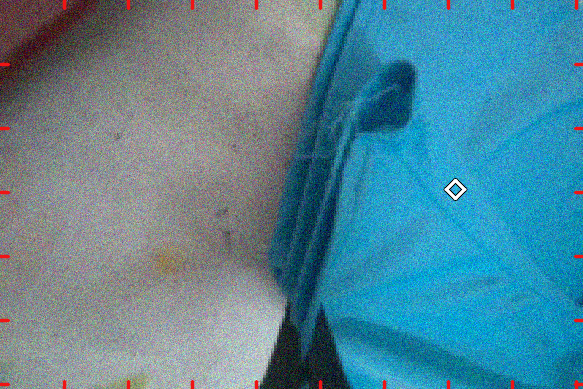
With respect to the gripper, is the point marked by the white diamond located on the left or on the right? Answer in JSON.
{"result": "right"}
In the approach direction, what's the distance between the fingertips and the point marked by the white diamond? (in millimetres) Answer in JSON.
{"result_mm": 58}
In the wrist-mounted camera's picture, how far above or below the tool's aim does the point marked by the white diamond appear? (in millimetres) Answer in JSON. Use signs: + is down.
{"down_mm": -18}
